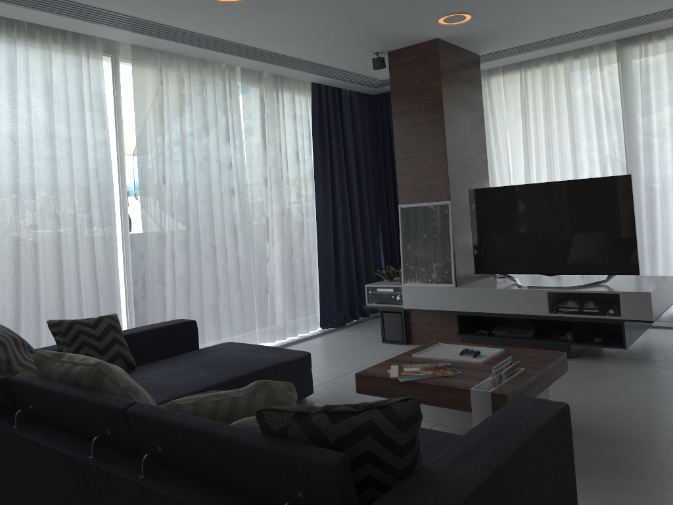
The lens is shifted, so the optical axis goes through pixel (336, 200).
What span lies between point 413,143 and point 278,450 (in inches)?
151

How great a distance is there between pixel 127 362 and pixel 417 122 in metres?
2.93

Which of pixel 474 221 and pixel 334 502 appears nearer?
pixel 334 502

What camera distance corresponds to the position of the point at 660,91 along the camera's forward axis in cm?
510

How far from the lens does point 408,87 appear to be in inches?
196

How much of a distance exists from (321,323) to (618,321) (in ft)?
9.70

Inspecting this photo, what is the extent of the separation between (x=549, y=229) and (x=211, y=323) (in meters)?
2.82

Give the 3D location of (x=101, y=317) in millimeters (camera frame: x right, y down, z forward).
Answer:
(-1401, 695, 3462)

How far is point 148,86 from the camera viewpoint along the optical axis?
4.58 metres

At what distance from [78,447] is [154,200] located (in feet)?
9.23

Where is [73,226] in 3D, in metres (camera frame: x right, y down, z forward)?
(-1.83, 0.18, 4.04)

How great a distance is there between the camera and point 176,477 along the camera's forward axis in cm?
162

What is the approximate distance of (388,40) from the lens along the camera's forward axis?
4.76m

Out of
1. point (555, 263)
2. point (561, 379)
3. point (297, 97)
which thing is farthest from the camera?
point (297, 97)

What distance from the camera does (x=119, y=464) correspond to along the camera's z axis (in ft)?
5.70

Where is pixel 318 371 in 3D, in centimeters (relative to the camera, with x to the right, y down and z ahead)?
(-13, 127, 432)

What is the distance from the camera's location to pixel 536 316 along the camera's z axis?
4.26m

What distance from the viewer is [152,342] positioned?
3.74m

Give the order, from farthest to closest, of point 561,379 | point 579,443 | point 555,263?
1. point 555,263
2. point 561,379
3. point 579,443

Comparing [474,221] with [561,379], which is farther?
[474,221]

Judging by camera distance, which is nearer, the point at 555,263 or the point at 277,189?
the point at 555,263

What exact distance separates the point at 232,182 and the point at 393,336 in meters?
1.94

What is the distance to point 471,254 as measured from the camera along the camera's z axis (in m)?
4.98
